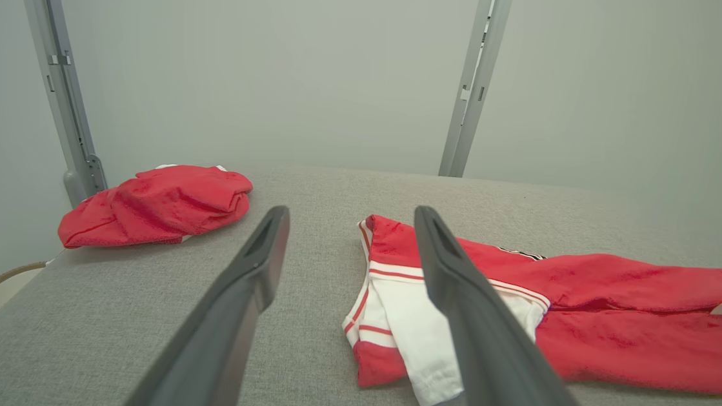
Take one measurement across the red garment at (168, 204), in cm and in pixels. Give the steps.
Physical size ~ 18.6 cm
Opposite edges: (73, 209), (248, 200)
Size in pixels = sqrt((248 - 73)**2 + (209 - 200)**2) = 175 px
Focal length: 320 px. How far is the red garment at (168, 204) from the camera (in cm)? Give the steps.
Depth = focal length * physical size / size in pixels = 320 * 18.6 / 175 = 34.0 cm
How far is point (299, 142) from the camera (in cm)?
86.0
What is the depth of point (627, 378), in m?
0.227
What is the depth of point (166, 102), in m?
0.808
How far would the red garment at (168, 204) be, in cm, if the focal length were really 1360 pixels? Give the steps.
Depth = focal length * physical size / size in pixels = 1360 * 18.6 / 175 = 144.5 cm
